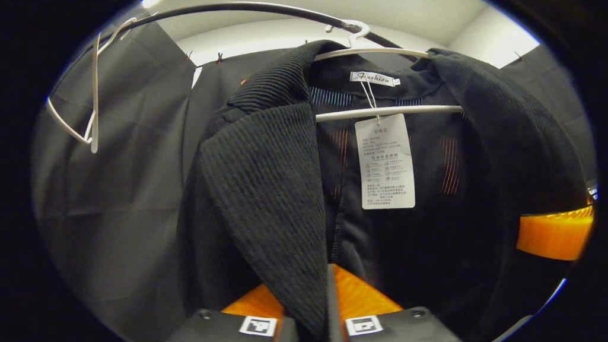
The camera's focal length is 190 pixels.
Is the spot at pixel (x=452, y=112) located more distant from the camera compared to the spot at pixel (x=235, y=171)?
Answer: Yes
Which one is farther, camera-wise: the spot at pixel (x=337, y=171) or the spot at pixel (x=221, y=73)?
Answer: The spot at pixel (x=221, y=73)
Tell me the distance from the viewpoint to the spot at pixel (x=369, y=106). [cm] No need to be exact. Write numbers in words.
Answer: Seventeen centimetres
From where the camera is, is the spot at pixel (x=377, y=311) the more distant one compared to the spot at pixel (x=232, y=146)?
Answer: No
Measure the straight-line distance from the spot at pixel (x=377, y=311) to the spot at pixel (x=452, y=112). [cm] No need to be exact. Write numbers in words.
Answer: Eighteen centimetres
